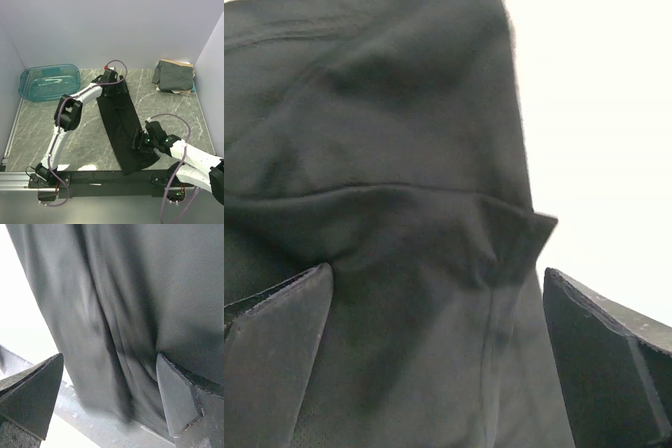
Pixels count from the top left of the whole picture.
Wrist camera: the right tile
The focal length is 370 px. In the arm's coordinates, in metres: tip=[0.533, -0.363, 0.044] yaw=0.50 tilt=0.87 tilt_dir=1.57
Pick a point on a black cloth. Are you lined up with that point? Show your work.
Black cloth: pixel (384, 190)
Spot straight below the gripper: (418, 265)
Gap right in the picture ≈ -0.015 m
Gap up in the picture ≈ 0.033 m
Picture right, in the arm's axes = (cos(yaw), sin(yaw)) = (cos(0.50), sin(0.50)) = (0.878, 0.479)
Picture up, in the arm's axes = (-sin(yaw), cos(yaw)) = (-0.479, 0.878)
Move = gap right * picture right + gap up * picture up = -0.015 * (0.878, 0.479) + 0.033 * (-0.479, 0.878) = (-0.029, 0.022) m
Target = tip + move = (0.533, -0.363) + (-0.029, 0.022) = (0.504, -0.341) m
Length of the move = sqrt((-0.029)^2 + 0.022^2) = 0.036 m
Lined up (within 0.02 m)? 0.036 >= 0.02, so no
